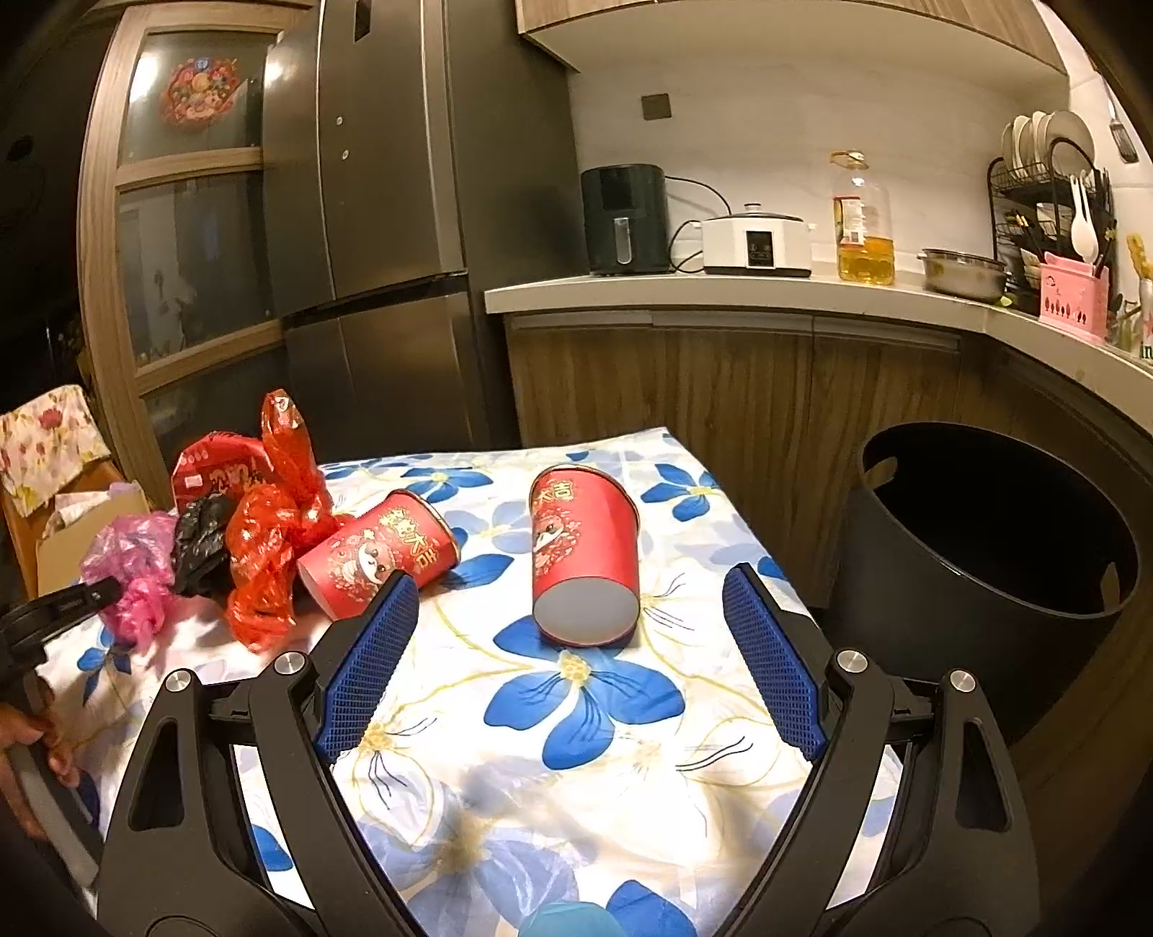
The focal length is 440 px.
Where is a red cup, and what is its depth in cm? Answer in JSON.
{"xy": [583, 556], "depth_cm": 20.2}
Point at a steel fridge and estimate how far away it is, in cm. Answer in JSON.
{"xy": [404, 217], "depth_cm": 72.9}
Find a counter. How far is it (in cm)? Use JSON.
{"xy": [792, 296], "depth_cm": 61.6}
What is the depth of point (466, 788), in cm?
14.0
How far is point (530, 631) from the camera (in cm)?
22.6
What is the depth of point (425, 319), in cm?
81.5
